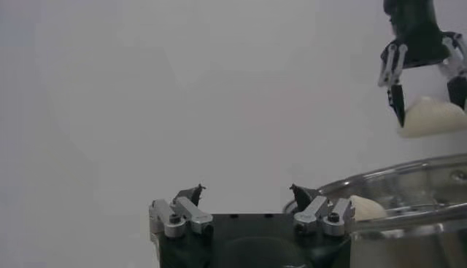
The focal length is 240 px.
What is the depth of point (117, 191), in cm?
57.2
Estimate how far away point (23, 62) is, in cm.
57.0
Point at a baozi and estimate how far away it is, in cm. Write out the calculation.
Location: (433, 116)
Opposite edges: (428, 97), (434, 134)
Apparent size = sqrt((434 - 428)**2 + (134 - 97)**2) = 37 px
Physical size ~ 5.0 cm
Distance from the camera = focal length * physical size / apparent size = 240 * 5.0 / 37 = 32.4 cm
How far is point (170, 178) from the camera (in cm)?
59.9
